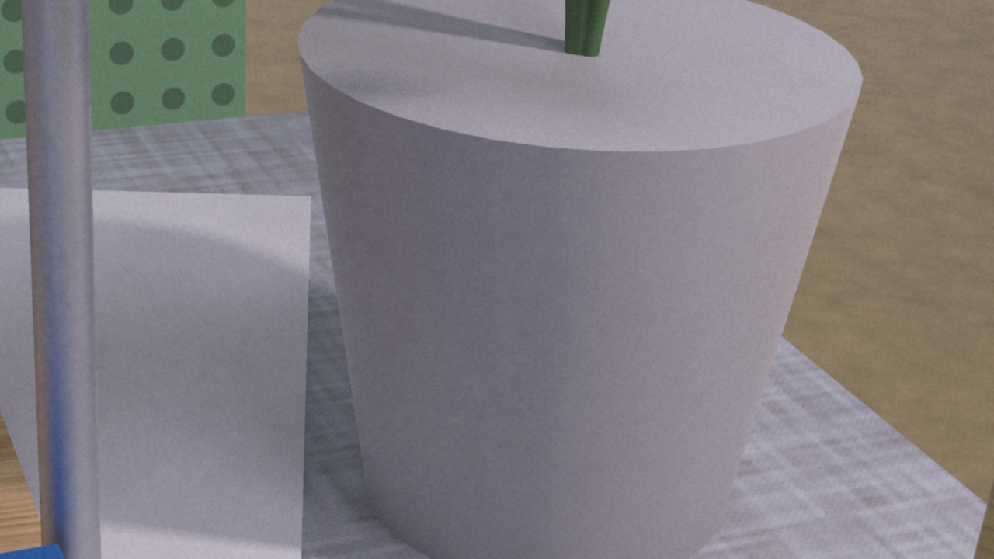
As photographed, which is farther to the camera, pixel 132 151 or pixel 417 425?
pixel 132 151

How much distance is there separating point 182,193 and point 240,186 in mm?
20

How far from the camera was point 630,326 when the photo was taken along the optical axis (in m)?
0.395

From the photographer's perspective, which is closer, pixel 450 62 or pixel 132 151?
pixel 450 62

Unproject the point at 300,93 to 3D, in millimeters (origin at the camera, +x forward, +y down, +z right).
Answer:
(3185, -285, -302)

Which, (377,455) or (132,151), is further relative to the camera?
(132,151)

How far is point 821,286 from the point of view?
2641 mm

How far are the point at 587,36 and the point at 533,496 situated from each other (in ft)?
0.306

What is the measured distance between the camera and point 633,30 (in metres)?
0.438

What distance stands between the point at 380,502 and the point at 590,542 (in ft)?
0.164

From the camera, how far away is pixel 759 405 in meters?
0.510

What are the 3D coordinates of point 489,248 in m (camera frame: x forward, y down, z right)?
(0.387, -0.006, -0.001)

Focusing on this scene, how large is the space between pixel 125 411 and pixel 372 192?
11.8cm

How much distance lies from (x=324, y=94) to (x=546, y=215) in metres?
0.052

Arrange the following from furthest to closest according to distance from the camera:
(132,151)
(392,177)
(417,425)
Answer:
(132,151), (417,425), (392,177)

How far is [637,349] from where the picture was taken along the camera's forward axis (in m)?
0.399

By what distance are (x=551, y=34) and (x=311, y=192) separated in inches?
7.83

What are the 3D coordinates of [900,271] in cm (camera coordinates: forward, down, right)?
(269.9, -1.1, 52.5)

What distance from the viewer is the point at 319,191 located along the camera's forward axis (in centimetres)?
61.9

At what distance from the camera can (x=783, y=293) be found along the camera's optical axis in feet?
1.371

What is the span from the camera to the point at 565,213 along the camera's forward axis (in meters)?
0.380

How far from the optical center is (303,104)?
123.69 inches

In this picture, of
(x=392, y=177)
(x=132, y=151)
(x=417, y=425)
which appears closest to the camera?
(x=392, y=177)
